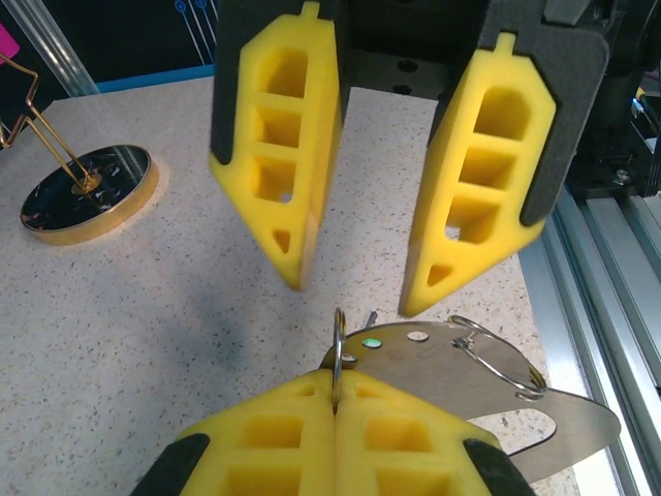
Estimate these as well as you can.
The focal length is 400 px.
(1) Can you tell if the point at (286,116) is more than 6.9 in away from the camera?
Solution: No
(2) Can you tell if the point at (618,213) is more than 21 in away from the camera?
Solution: No
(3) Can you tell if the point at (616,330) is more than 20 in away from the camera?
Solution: No
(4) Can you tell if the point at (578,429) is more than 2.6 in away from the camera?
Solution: Yes
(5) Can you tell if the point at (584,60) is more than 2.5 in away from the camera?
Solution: Yes
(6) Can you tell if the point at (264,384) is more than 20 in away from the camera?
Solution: No
